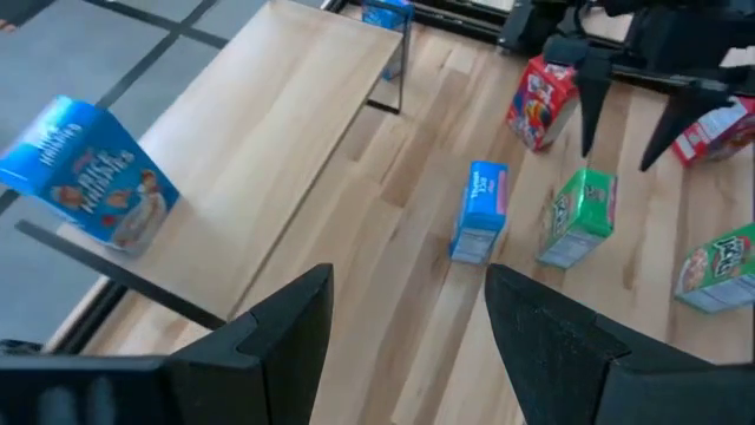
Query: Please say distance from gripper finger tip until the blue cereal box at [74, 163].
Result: about 27.6 cm
